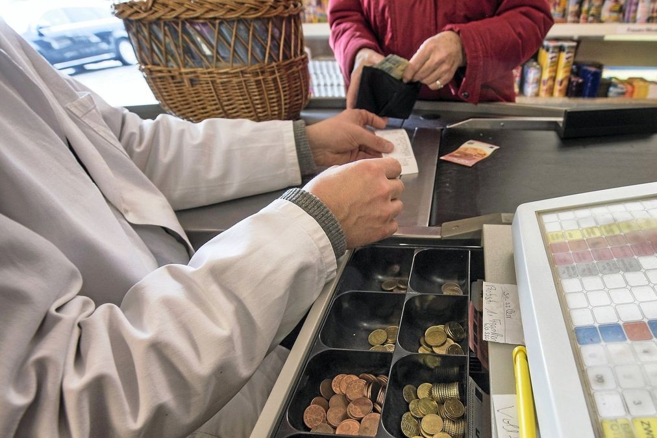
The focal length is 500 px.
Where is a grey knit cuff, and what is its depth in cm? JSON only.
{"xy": [319, 217], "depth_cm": 47.6}
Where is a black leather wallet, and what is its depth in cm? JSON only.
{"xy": [385, 94], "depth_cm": 85.5}
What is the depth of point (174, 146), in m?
0.691
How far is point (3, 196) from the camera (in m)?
0.401
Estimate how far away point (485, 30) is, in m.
0.880
